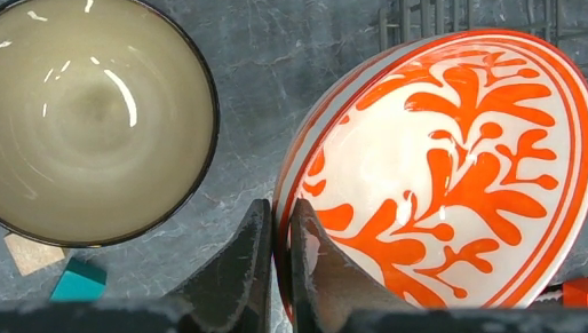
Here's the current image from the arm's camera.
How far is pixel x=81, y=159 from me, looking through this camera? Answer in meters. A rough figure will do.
0.29 m
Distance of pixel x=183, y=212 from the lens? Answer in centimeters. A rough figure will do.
32 cm
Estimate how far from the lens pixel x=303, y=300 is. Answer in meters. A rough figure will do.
0.08 m
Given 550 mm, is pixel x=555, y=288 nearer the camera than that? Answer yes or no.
Yes
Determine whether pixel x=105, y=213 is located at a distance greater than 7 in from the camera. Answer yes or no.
Yes
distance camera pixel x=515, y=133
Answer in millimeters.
175 mm
